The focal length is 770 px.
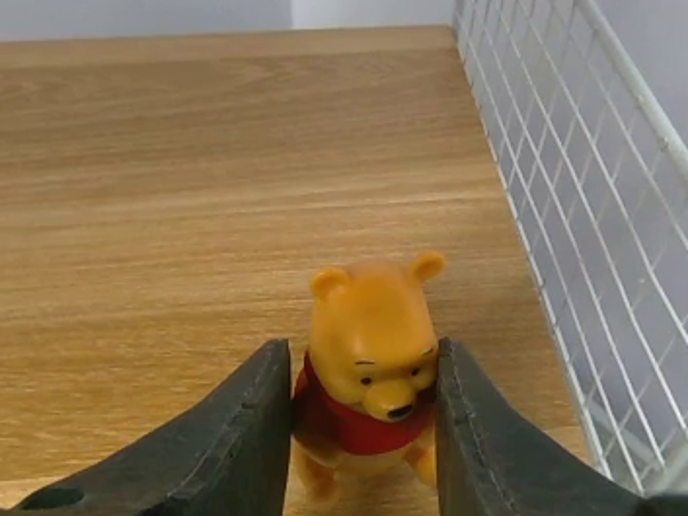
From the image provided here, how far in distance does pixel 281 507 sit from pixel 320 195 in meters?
0.13

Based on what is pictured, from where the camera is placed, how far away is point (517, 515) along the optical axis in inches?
2.69

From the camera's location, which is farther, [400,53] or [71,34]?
[71,34]

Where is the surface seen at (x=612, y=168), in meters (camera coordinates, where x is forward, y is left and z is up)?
(0.392, -0.141, 0.047)

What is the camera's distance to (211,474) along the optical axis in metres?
0.08

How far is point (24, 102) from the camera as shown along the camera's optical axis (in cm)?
25.2

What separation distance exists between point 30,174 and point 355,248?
0.10 meters

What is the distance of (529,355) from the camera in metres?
0.19

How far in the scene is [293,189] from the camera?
226 millimetres

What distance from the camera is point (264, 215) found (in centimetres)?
21.9

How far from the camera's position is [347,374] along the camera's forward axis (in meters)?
0.13

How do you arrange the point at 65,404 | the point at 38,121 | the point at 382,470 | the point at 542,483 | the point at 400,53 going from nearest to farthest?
1. the point at 542,483
2. the point at 382,470
3. the point at 65,404
4. the point at 38,121
5. the point at 400,53

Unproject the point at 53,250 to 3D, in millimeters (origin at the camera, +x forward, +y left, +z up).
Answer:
(210, 78, 2)

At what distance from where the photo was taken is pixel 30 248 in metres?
0.21

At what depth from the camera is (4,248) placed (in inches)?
8.30

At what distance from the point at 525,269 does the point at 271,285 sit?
6.8 cm

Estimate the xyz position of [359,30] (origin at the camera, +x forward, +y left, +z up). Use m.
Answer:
(0.280, -0.006, 0.083)

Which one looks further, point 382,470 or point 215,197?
point 215,197

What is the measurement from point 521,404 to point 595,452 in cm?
2.0

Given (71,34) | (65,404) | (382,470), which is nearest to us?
(382,470)

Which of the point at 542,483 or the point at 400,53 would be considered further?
the point at 400,53

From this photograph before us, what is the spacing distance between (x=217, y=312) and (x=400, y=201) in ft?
0.21

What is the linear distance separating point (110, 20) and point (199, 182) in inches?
13.82
